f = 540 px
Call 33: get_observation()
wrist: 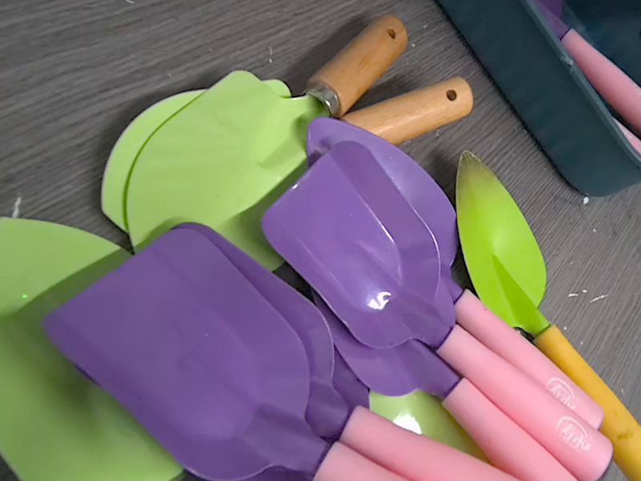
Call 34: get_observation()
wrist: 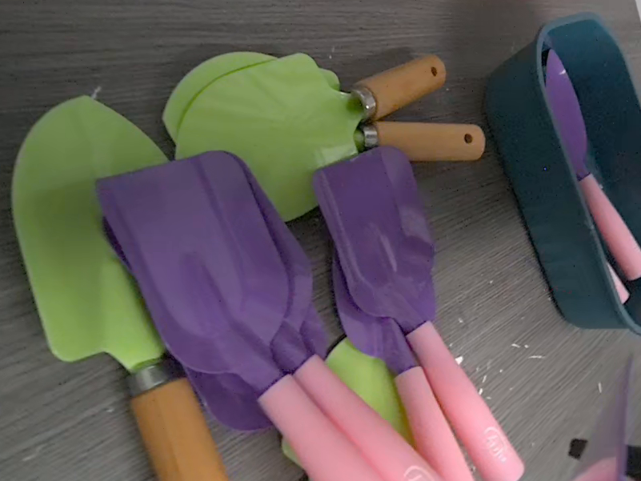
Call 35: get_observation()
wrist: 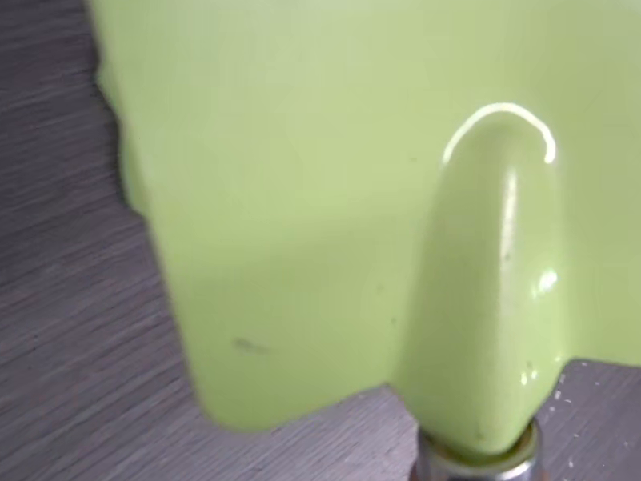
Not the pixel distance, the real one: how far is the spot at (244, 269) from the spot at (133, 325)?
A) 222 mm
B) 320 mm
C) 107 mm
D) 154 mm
D) 154 mm
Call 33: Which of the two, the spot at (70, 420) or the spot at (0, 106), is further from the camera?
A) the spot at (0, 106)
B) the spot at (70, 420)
A) the spot at (0, 106)
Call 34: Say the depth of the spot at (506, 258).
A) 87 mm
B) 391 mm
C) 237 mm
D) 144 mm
B) 391 mm
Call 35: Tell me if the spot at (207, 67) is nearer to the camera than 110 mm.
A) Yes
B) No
A) Yes
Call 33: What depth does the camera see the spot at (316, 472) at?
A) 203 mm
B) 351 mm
A) 203 mm
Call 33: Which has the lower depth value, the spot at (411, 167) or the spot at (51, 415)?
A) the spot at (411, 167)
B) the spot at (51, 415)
B) the spot at (51, 415)
